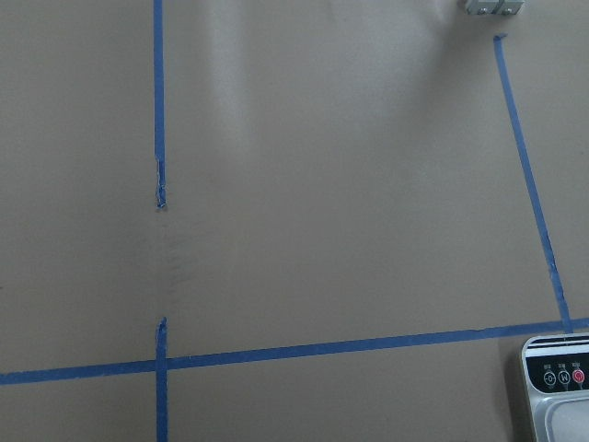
**What depth would a depth sensor at the camera report for the spot at (83, 304) (inches)?**
15.6 in.

**Give me the direct distance from the spot at (83, 304) to the spot at (121, 54). Measure in inches.**
10.6 in.

**Please determine how far apart the spot at (489, 265) and the spot at (118, 374) are. Measure in inches.**
14.8 in.

**Along the viewing direction, how far away is the spot at (452, 314) (inches)?**
16.8 in.

**Is the spot at (121, 54) further back in the scene than the spot at (163, 377)?**
Yes.

